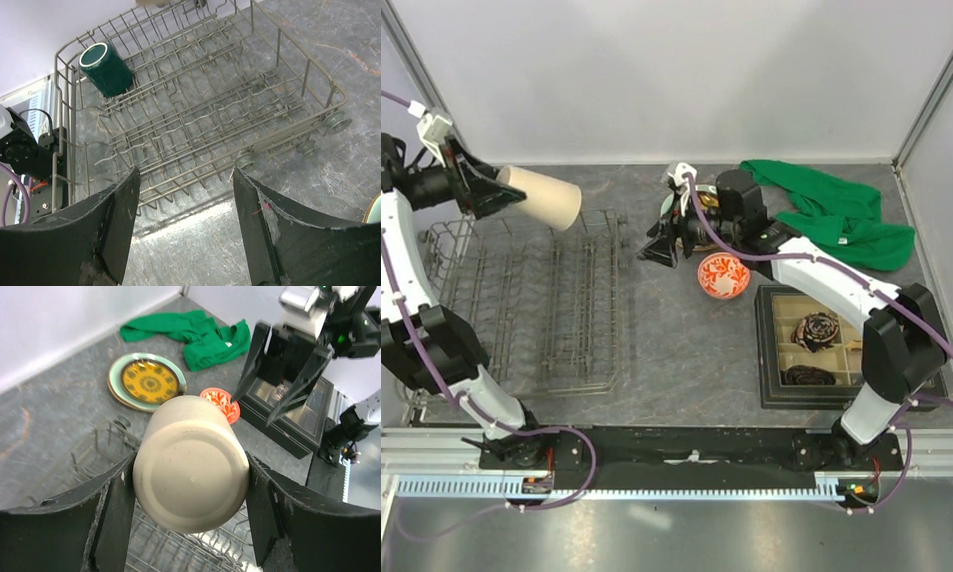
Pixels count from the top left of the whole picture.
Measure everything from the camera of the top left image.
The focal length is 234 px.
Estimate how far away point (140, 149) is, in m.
0.460
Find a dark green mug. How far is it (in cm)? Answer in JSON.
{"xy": [106, 70], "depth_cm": 48.6}
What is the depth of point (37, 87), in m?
0.648
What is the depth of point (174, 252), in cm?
35.7
